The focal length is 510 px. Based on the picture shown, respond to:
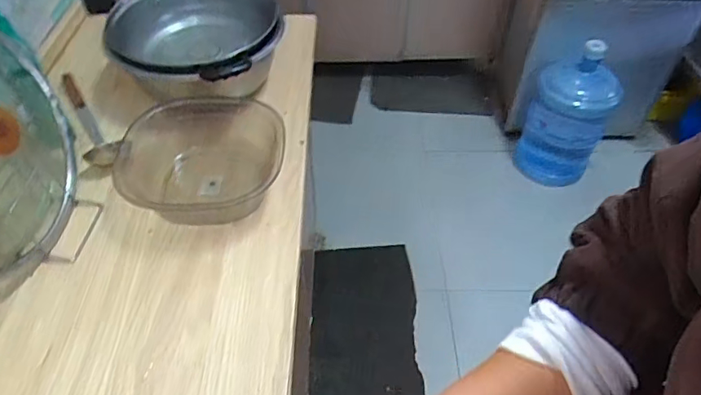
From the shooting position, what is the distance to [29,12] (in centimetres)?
90.1

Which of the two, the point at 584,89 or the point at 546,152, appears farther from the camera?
the point at 546,152

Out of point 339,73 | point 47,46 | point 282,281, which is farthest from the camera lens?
point 339,73

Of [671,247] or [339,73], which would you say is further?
[339,73]

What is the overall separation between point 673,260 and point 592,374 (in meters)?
0.100

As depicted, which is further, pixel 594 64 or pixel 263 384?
pixel 594 64

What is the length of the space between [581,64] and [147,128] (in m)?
1.253

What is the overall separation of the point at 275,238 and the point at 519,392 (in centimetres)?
40.5

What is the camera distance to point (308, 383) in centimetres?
120.8

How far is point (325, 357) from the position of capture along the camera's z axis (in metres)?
1.238

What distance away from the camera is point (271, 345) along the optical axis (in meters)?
0.559

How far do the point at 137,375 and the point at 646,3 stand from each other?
1.720m

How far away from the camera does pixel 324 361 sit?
4.044 feet

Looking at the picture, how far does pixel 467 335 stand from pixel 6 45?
1243 millimetres

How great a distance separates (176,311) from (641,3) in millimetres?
1647

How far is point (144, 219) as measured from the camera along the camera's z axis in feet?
2.241

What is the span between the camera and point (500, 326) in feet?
4.761

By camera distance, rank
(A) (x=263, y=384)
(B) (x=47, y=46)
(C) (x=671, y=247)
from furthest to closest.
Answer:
(B) (x=47, y=46), (A) (x=263, y=384), (C) (x=671, y=247)

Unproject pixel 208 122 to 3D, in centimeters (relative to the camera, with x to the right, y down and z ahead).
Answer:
(-21.2, -11.1, 75.4)

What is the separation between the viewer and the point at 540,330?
336 millimetres

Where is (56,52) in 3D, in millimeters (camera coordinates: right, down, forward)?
(-556, -274, 955)

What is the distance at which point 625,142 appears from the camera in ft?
5.877

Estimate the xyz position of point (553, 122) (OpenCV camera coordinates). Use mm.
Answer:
(661, -246, 1648)
